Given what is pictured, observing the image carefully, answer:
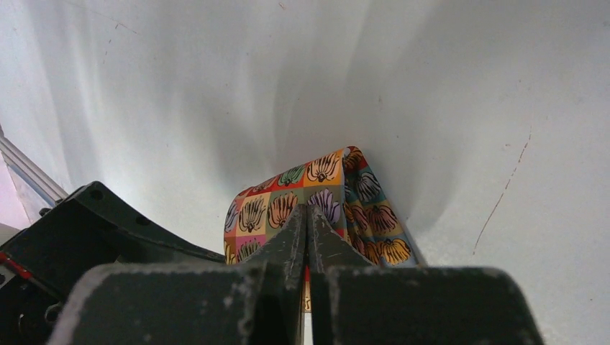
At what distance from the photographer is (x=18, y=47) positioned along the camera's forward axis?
14.07 inches

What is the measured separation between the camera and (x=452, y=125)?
140 mm

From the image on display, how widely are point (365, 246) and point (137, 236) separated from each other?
14.3 centimetres

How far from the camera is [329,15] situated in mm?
150

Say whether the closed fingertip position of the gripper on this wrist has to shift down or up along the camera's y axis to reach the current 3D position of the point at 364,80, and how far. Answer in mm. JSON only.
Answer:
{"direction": "up", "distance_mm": 64}

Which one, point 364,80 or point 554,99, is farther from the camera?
point 364,80

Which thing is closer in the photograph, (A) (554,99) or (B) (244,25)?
(A) (554,99)

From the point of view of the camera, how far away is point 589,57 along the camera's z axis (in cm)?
10.7

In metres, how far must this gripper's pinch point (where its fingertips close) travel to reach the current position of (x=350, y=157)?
0.038

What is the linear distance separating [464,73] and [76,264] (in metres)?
0.232

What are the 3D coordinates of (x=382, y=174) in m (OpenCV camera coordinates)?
(0.040, 0.001, 0.168)

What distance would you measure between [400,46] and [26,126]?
1.814 feet

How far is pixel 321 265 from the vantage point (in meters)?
0.077

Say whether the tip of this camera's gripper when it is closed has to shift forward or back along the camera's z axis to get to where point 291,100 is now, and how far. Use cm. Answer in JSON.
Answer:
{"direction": "forward", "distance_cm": 3.2}

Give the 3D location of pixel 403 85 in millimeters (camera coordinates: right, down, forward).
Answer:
(45, -41, 144)

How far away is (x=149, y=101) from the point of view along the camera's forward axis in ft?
0.850

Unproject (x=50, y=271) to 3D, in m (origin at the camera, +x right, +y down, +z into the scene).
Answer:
(-0.144, 0.055, 0.171)

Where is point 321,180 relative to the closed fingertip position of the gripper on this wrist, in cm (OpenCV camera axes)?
(0.7, -1.4, 0.2)

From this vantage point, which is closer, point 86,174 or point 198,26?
point 198,26

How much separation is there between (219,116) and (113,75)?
13.2 centimetres

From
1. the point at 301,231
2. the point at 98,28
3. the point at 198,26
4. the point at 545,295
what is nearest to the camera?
the point at 301,231

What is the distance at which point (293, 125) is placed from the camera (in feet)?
0.616

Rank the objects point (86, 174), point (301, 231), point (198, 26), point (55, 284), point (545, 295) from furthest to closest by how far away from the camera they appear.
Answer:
point (86, 174)
point (198, 26)
point (55, 284)
point (545, 295)
point (301, 231)

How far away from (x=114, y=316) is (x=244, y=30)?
17.8 centimetres

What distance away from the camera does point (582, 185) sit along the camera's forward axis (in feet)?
0.401

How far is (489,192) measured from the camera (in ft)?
0.466

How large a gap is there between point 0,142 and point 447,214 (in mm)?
754
